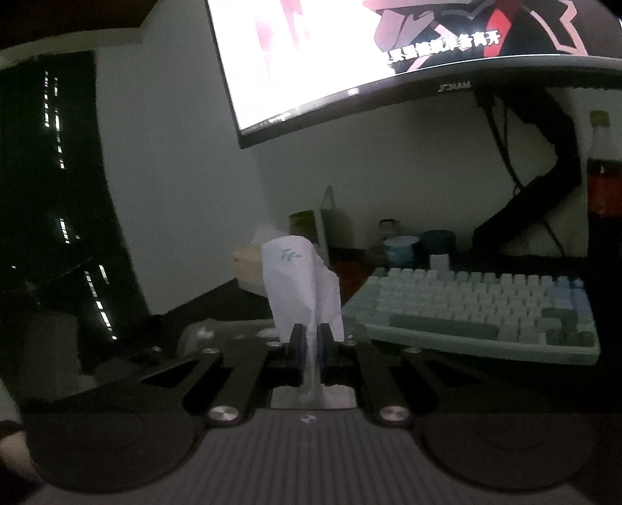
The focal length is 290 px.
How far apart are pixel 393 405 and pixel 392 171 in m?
0.563

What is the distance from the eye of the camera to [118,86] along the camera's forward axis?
3.149ft

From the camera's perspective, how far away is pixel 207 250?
3.466 ft

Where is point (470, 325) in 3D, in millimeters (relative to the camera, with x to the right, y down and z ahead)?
(169, 69, 260)

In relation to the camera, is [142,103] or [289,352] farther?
[142,103]

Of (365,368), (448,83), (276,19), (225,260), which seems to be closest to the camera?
(365,368)

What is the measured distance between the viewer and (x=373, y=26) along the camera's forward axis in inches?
8.95

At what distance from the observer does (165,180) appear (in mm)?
1099

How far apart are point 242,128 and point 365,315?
315 millimetres

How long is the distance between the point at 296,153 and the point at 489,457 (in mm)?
717

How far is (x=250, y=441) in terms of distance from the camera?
0.153ft

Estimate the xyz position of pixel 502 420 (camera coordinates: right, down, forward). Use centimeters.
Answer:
(4.2, 3.5, 4.5)

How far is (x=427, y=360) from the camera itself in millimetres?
76

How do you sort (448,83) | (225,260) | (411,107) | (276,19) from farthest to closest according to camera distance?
(225,260)
(411,107)
(276,19)
(448,83)

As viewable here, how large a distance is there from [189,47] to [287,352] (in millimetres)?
1130

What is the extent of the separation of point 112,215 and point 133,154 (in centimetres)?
28.4

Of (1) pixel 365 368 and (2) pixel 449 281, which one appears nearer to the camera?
(1) pixel 365 368

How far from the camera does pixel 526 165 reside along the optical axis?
0.376 metres

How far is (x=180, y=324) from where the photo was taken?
17.83 inches

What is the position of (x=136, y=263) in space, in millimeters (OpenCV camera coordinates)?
(-771, 26, 1154)

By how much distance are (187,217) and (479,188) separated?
100.0 cm

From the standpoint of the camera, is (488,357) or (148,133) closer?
(488,357)

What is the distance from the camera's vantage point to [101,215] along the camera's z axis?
102.4cm
